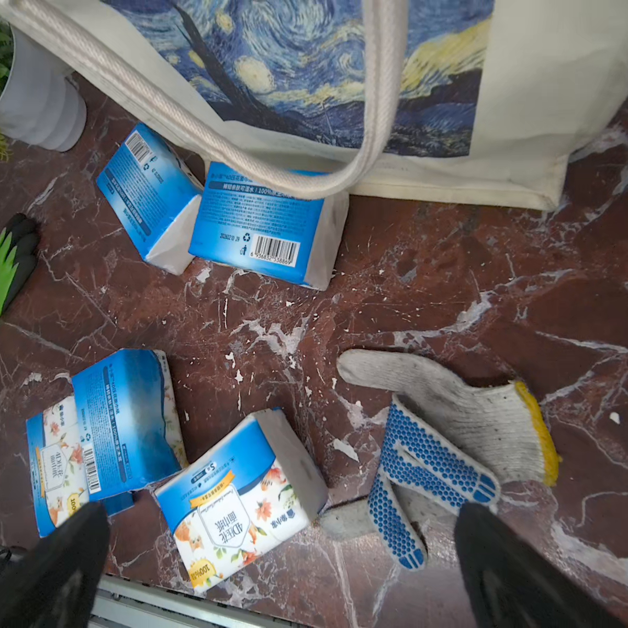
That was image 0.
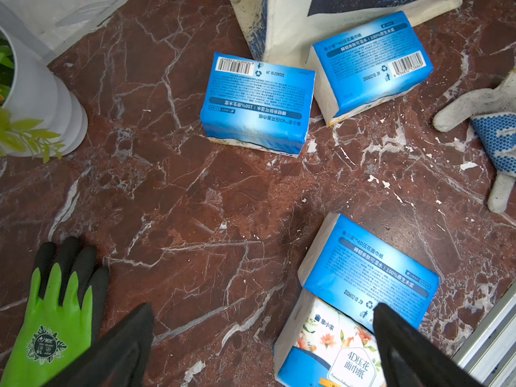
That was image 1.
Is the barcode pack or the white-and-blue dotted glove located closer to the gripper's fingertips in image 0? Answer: white-and-blue dotted glove
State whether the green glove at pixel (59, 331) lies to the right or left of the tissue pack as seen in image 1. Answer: left
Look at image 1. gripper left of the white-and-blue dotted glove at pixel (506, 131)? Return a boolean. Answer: True
